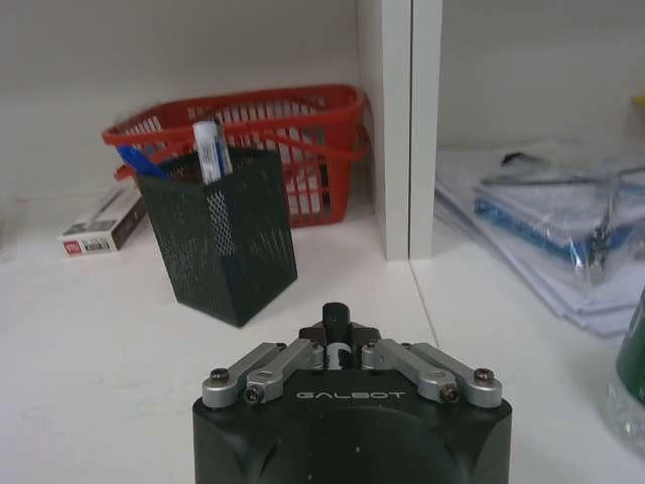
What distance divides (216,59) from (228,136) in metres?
0.197

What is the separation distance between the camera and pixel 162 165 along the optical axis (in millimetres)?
279

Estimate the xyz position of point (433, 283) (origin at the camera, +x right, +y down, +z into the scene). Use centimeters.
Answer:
(9.0, 3.0, 30.4)

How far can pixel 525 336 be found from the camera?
0.247 m

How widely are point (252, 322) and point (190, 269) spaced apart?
58 mm

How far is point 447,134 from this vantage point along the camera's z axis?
0.519 m

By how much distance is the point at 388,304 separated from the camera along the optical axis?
0.950 feet

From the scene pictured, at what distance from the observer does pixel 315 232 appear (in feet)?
1.298

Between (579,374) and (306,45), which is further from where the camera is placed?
(306,45)

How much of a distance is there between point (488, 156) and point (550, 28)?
0.163 m

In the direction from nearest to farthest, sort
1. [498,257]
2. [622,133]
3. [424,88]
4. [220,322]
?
1. [424,88]
2. [220,322]
3. [498,257]
4. [622,133]

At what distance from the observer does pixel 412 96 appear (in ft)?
0.885

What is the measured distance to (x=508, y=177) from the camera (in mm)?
356

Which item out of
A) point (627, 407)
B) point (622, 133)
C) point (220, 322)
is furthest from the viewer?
point (622, 133)

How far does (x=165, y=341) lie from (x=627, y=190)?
0.391m

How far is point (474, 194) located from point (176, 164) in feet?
0.842

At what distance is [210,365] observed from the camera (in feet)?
0.831

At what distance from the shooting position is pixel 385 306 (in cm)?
28.8

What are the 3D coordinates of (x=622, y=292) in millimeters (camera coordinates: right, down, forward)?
(198, 31, 252)

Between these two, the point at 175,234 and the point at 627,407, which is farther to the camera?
the point at 175,234

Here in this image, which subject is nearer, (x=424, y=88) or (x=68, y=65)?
(x=424, y=88)

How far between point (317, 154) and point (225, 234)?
14.3 cm

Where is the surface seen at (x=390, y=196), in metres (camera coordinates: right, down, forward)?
(0.057, -0.038, 0.308)
